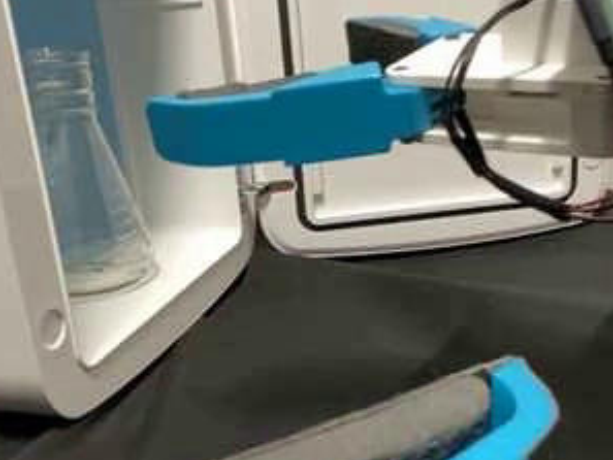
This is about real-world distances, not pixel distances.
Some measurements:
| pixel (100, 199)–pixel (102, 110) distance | 93 mm |
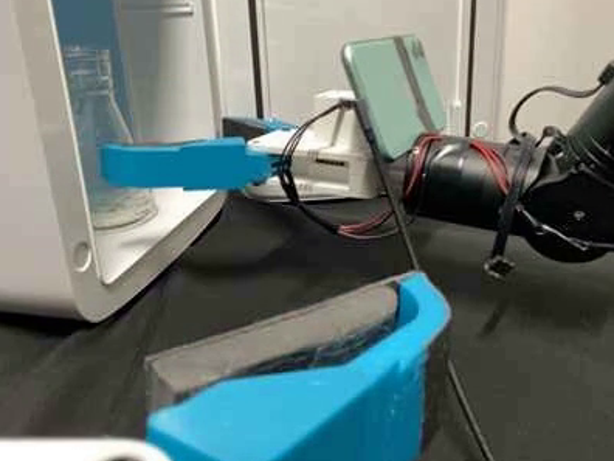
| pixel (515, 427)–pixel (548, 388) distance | 41 mm |
